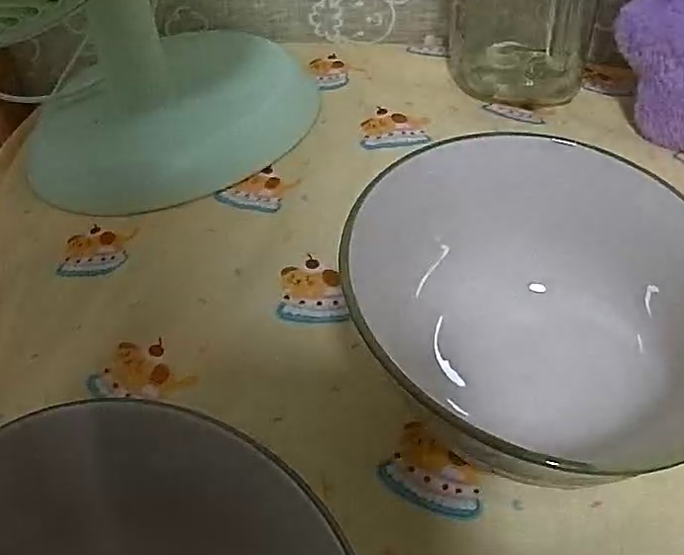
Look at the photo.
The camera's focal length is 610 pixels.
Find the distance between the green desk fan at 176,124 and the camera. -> Around 30.8 cm.
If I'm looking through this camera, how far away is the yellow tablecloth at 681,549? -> Roughly 17.0 cm.
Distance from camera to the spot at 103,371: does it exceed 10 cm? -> yes
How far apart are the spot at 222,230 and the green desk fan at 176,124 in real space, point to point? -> Close to 7.5 cm.
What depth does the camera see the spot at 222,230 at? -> It's 27.6 cm away.
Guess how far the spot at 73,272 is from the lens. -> It's about 26.4 cm away.
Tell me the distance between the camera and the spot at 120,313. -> The spot at 120,313 sits about 24.5 cm away.
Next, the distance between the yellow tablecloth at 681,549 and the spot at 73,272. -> The distance is about 27.5 cm.
